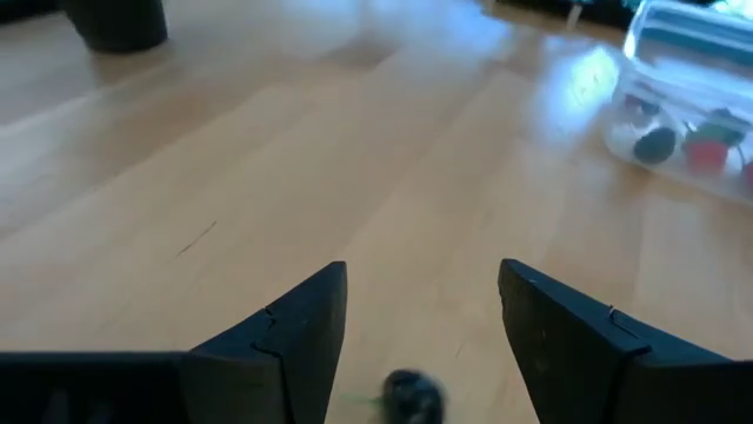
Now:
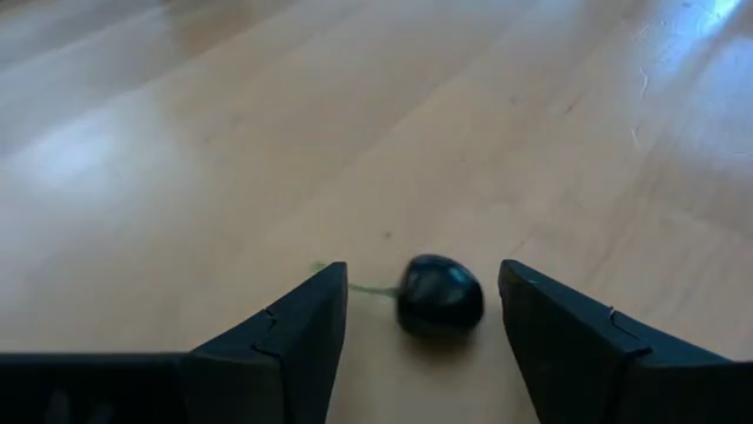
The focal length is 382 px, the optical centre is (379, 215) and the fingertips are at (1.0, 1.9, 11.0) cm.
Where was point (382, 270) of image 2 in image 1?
[364, 378]
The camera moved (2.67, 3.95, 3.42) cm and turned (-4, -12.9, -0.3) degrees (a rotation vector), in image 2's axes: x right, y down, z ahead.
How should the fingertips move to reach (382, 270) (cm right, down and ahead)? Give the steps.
Same point in image 1: (364, 378)
Lens distortion: small
Corrected for the turn = (364, 378) rotated by (4, 12.9, 0.3) degrees = (449, 350)
Shift in y = 350 - 270 = 80 px
Pixels from centre = 350 - 215 = 135 px
Depth = (focal length * move down - pixels from centre * move ahead) / shift = (382 * 3.95 - 135 * 3.42) / 80 = (1508.9 - 461.7) / 80 = 1047.2 / 80 = 13.1 cm
Right of the camera = (x - centre x) * depth / focal length = (382 - 379) * 13.1 / 382 = 0.1 cm
Down from the camera = (y - centre y) * depth / focal length = (270 - 215) * 13.1 / 382 = 1.9 cm
From the fingertips = (right, down, depth) - fingertips = (0.1, 1.9, 13.1) - (1.0, 1.9, 11.0) = (-0.9, 0.0, 2.1) cm
Between the fingers? no
